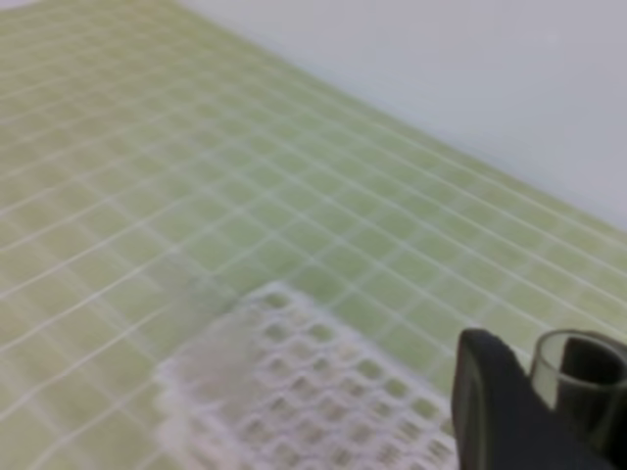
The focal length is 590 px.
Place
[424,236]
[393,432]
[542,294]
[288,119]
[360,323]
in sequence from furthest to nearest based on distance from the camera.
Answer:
[288,119] → [424,236] → [542,294] → [360,323] → [393,432]

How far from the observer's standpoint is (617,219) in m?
0.618

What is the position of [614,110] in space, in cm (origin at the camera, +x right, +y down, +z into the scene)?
(29.7, -13.5, 57.2)

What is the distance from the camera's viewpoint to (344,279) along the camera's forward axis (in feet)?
1.693

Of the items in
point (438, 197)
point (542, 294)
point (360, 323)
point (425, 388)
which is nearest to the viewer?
point (425, 388)

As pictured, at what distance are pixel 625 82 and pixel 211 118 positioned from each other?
428 millimetres

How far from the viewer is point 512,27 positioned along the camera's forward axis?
60.0cm

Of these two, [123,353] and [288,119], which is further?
[288,119]

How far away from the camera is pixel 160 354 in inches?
17.22

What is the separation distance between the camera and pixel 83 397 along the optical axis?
0.405 meters

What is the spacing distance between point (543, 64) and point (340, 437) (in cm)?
45.0

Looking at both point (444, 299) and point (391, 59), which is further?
point (391, 59)

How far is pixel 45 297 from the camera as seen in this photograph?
46.7 centimetres

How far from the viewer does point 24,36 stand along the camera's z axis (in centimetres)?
79.6

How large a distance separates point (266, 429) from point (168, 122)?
44.3cm

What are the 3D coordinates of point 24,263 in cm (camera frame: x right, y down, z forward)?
(-22.8, 1.0, 49.1)

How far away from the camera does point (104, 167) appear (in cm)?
60.1

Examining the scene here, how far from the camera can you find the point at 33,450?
0.374m

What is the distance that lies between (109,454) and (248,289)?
0.171 m

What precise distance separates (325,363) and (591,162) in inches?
15.91

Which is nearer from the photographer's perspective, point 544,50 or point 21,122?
point 544,50

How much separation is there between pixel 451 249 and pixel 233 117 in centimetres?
30.4

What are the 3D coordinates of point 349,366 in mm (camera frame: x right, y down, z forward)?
(28, 70, 366)
